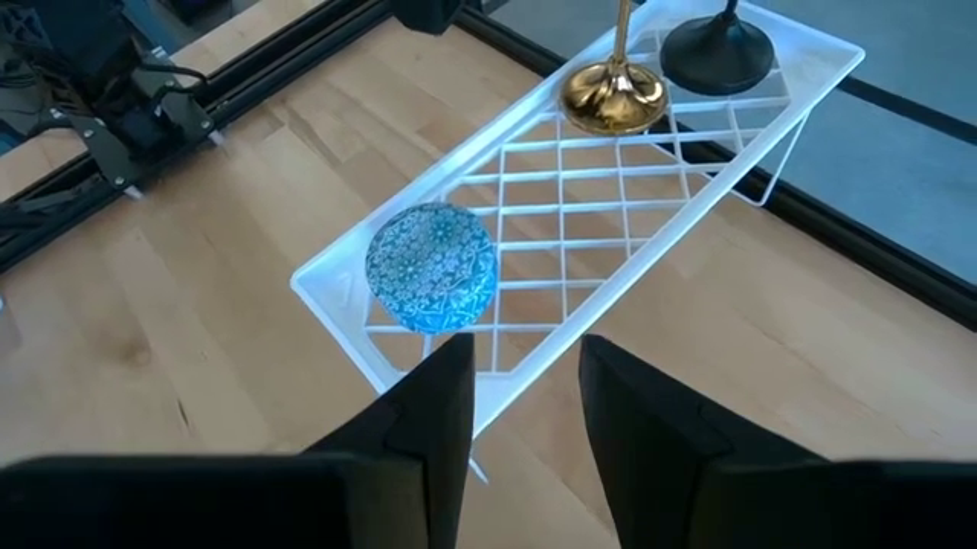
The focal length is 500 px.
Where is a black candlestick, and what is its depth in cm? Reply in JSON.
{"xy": [718, 51], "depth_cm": 30.5}
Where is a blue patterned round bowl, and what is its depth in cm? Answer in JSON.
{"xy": [432, 266], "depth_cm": 22.9}
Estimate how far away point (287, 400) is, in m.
0.405
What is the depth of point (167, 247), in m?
0.504
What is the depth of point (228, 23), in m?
0.687
